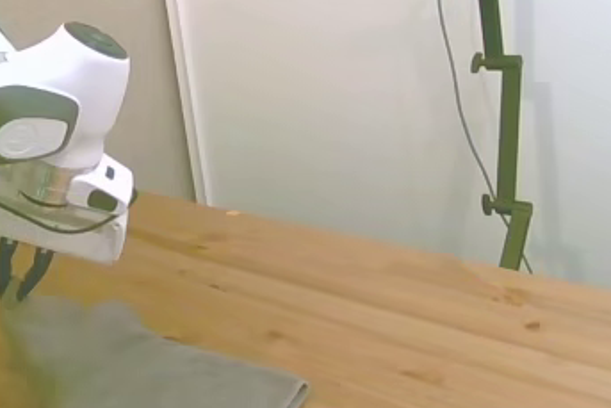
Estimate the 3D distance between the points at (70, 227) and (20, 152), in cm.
15.8
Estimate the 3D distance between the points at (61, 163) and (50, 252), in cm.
14.0
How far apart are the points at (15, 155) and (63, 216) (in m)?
0.148
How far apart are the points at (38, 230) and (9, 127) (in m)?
0.191
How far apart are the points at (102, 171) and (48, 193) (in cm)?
6.2
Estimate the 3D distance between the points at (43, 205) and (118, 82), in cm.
16.1
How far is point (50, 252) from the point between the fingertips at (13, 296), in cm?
9.0
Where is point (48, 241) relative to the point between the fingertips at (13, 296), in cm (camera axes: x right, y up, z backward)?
5.6, 7.5, 5.5
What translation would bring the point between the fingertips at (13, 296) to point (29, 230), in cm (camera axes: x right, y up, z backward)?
3.6, 8.8, 6.2
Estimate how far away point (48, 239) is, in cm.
76.3
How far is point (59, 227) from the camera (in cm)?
75.7
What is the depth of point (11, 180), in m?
0.730
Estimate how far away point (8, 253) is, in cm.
77.8
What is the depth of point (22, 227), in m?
0.755
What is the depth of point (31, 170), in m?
0.700
